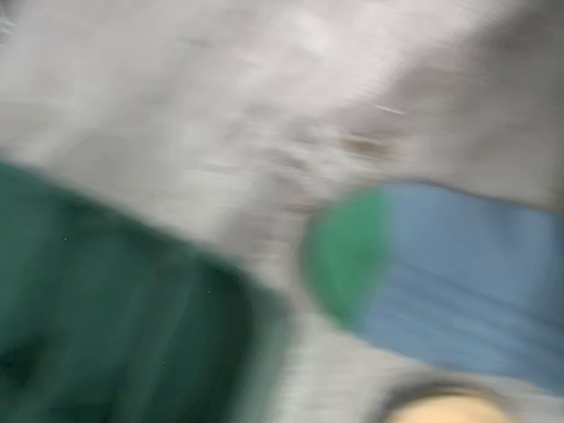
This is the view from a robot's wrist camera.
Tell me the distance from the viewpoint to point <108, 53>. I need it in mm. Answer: 435
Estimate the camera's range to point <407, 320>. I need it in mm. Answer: 313
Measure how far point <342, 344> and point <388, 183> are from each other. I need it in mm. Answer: 95
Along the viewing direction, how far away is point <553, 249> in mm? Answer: 297
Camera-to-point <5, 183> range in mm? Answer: 358
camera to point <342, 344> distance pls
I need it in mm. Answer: 322
